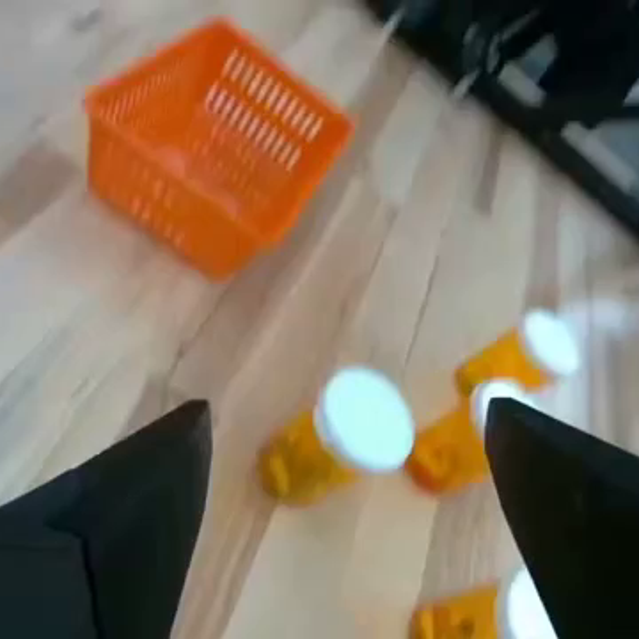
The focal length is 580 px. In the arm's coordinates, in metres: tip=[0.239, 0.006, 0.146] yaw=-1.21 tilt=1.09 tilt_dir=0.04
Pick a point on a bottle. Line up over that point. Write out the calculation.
Bottle: at (347, 437)
Going straight down, the gripper lands at: (117, 592)
Gap right in the image ≈ 0.062 m
Gap up in the image ≈ 0.051 m
Image right, in the arm's axes = (cos(yaw), sin(yaw)) = (cos(-1.21), sin(-1.21)) = (0.353, -0.936)
Image up, in the arm's axes = (-sin(yaw), cos(yaw)) = (0.936, 0.353)
Move = gap right × image right + gap up × image up = 0.062 × (0.353, -0.936) + 0.051 × (0.936, 0.353) = (0.070, -0.040) m
Target = tip + move = (0.239, 0.006) + (0.070, -0.040) = (0.309, -0.034) m
Distance to move = √(0.070² + (-0.040)²) = 0.081 m
Lined up before moving (within 0.02 m)? 0.081 ≥ 0.02, so no
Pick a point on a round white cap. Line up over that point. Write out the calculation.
Round white cap: at (549, 338)
Going straight down, the gripper lands at: (117, 592)
Gap right in the image ≈ 0.214 m
Gap up in the image ≈ 0.153 m
Image right, in the arm's axes = (cos(yaw), sin(yaw)) = (cos(-1.21), sin(-1.21)) = (0.353, -0.936)
Image up, in the arm's axes = (-sin(yaw), cos(yaw)) = (0.936, 0.353)
Move = gap right × image right + gap up × image up = 0.214 × (0.353, -0.936) + 0.153 × (0.936, 0.353) = (0.219, -0.146) m
Target = tip + move = (0.239, 0.006) + (0.219, -0.146) = (0.458, -0.140) m
Distance to move = √(0.219² + (-0.146)²) = 0.263 m
Lined up before moving (within 0.02 m)? 0.263 ≥ 0.02, so no
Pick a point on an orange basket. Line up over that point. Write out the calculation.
Orange basket: at (217, 139)
Going straight down, the gripper lands at: (117, 592)
Gap right in the image ≈ 0.010 m
Gap up in the image ≈ 0.281 m
Image right, in the arm's axes = (cos(yaw), sin(yaw)) = (cos(-1.21), sin(-1.21)) = (0.353, -0.936)
Image up, in the arm's axes = (-sin(yaw), cos(yaw)) = (0.936, 0.353)
Move = gap right × image right + gap up × image up = 0.010 × (0.353, -0.936) + 0.281 × (0.936, 0.353) = (0.267, 0.090) m
Target = tip + move = (0.239, 0.006) + (0.267, 0.090) = (0.506, 0.096) m
Distance to move = √(0.267² + 0.090²) = 0.282 m
Lined up before moving (within 0.02 m)? 0.282 ≥ 0.02, so no
